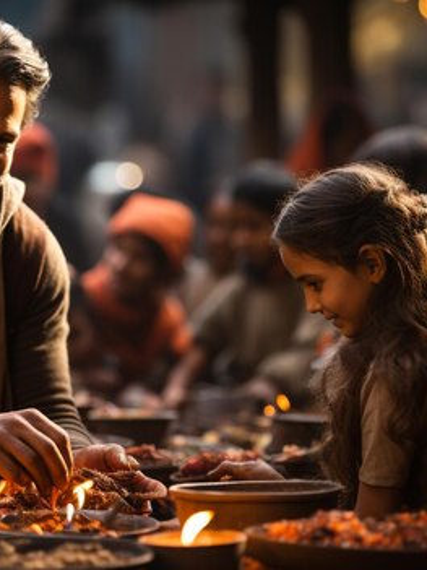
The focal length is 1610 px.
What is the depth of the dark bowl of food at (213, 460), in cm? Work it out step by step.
Opposite edges: (171, 480), (251, 450)
True size ≈ 24.6 cm
Size in the image = √((251 - 171)² + (480 - 450)²) = 85 px
Depth = focal length × true size / size in the image = 1610 × 24.6 / 85 = 466.0 cm
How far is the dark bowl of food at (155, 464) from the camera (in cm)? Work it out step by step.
Opposite edges: (125, 448), (175, 471)
True size ≈ 17.2 cm
Size in the image = √((175 - 125)² + (471 - 448)²) = 55 px
Depth = focal length × true size / size in the image = 1610 × 17.2 / 55 = 503.5 cm
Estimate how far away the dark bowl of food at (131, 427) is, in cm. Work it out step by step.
Opposite edges: (86, 422), (172, 426)
True size ≈ 33.8 cm
Size in the image = √((172 - 86)² + (426 - 422)²) = 86 px
Depth = focal length × true size / size in the image = 1610 × 33.8 / 86 = 632.8 cm
